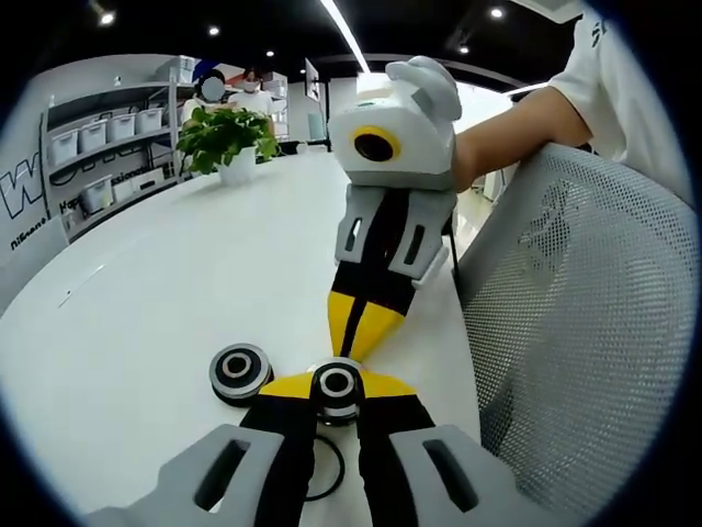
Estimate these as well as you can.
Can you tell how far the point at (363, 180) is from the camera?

Roughly 159 millimetres.

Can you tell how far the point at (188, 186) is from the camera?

Roughly 878 millimetres.

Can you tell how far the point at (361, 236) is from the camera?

Roughly 161 millimetres.

